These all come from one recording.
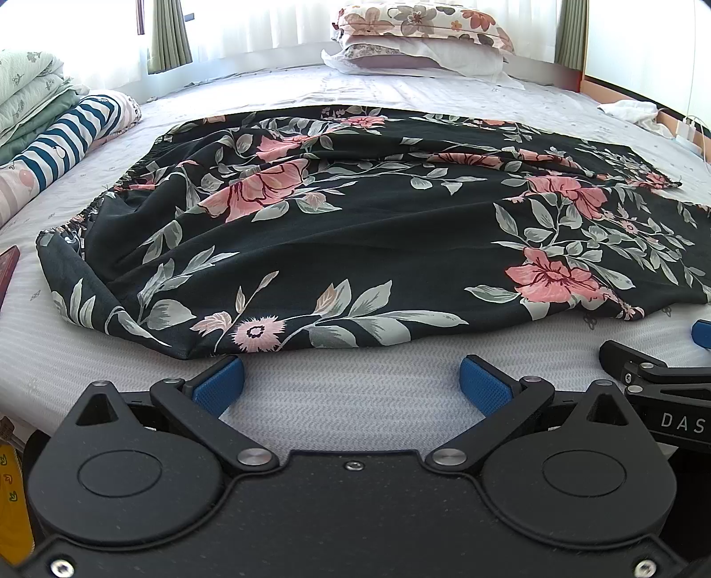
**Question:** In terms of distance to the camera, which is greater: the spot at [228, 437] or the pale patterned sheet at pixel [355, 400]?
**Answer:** Between the spot at [228, 437] and the pale patterned sheet at pixel [355, 400], the one lying at greater depth is the pale patterned sheet at pixel [355, 400].

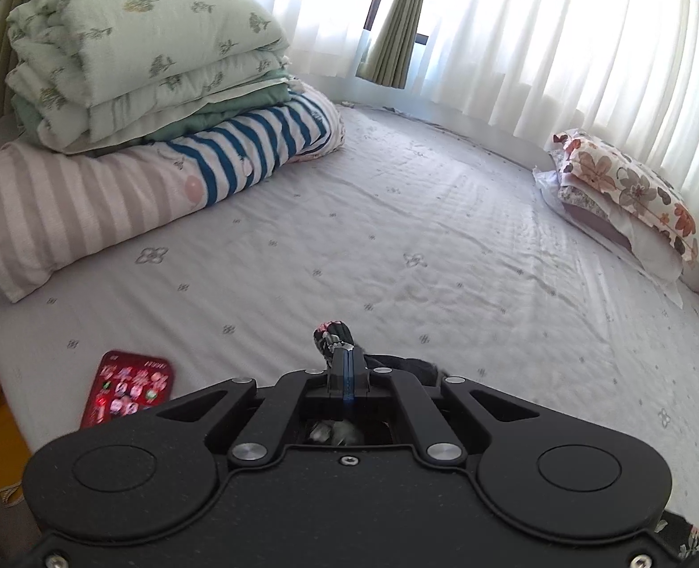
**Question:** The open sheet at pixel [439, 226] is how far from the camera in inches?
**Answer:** In camera coordinates, the open sheet at pixel [439, 226] has a depth of 25.2 in.

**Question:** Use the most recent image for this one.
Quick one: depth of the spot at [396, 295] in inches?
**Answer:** Along the camera's viewing axis, the spot at [396, 295] is 17.7 in out.

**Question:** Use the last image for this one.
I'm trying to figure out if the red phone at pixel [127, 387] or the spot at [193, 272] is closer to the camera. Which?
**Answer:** Of the red phone at pixel [127, 387] and the spot at [193, 272], the lower depth value goes to the red phone at pixel [127, 387].

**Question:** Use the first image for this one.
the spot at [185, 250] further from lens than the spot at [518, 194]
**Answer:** no

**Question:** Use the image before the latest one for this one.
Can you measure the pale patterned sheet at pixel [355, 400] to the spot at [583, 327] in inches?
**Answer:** Measured point to point, the pale patterned sheet at pixel [355, 400] and the spot at [583, 327] are 5.5 in apart.

